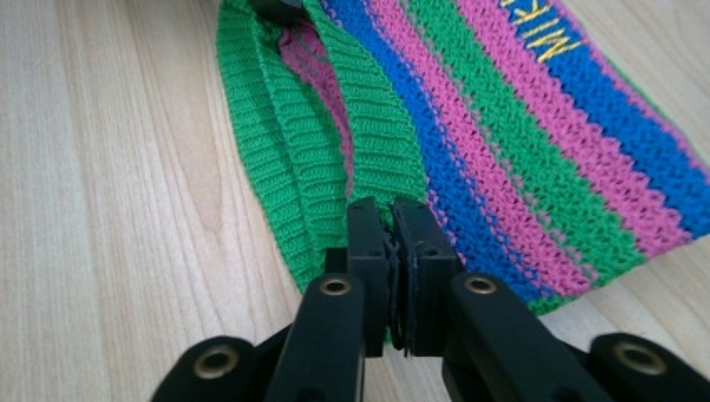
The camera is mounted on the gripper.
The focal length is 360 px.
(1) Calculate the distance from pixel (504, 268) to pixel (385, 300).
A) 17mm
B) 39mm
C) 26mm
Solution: B
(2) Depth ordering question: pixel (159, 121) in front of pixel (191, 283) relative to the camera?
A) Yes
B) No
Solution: B
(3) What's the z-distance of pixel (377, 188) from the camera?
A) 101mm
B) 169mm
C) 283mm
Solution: A
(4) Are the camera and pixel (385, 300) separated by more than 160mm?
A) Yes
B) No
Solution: B
